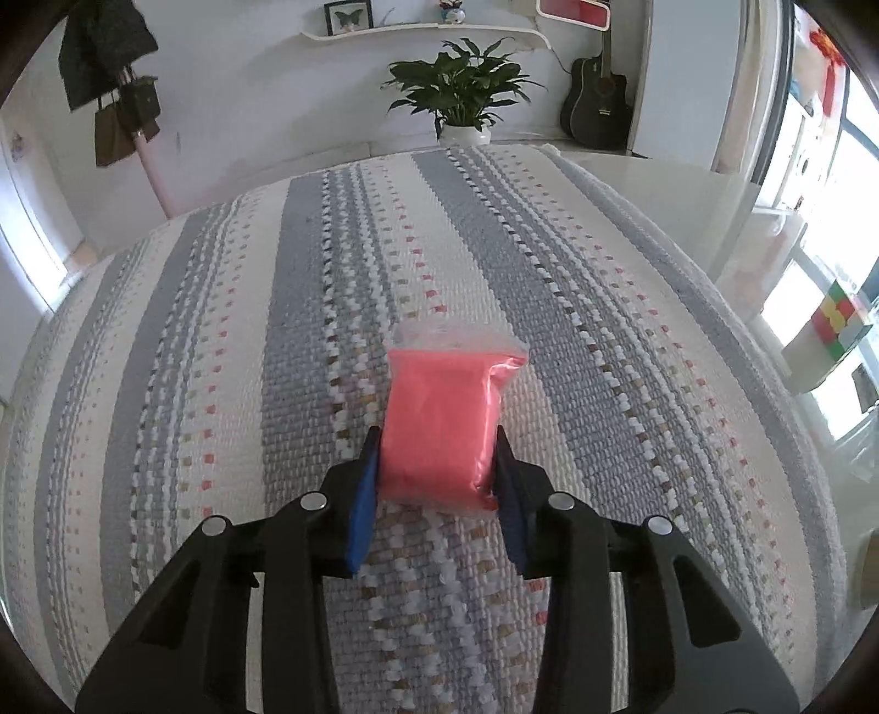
- depth to the guitar: 47 inches
- nearer of the small pink plastic bag and the grey-and-white striped woven cloth: The small pink plastic bag
- the guitar @ column 599, row 111 / the grey-and-white striped woven cloth @ column 220, row 330 distance: 72 inches
